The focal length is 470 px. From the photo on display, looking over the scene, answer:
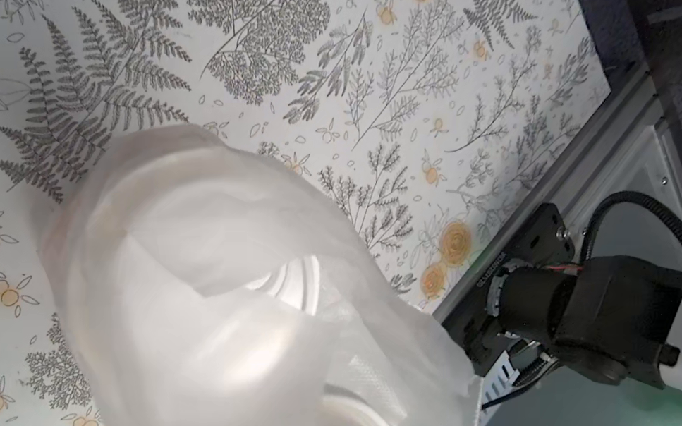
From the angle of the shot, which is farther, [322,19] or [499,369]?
[499,369]

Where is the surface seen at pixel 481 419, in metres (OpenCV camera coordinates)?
(0.132, 0.190, 0.493)

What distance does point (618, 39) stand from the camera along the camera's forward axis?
2.015 ft

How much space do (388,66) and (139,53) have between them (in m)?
0.202

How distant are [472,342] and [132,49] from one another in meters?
0.375

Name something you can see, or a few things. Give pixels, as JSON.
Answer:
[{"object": "clear plastic carrier bag", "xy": [230, 287]}]

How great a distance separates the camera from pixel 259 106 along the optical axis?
0.342 metres

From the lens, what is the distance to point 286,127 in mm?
356

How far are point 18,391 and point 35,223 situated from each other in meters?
0.098

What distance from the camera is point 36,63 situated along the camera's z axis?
255 millimetres

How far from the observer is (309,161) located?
369 millimetres

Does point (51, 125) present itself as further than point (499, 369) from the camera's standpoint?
No

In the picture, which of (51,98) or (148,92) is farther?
(148,92)

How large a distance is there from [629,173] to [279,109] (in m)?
0.452

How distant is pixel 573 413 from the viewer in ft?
1.925

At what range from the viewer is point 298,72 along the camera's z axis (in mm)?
359

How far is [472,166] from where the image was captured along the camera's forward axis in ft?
1.543

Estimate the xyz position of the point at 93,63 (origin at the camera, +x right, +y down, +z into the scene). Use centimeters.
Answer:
(-15.3, -8.7, 27.4)
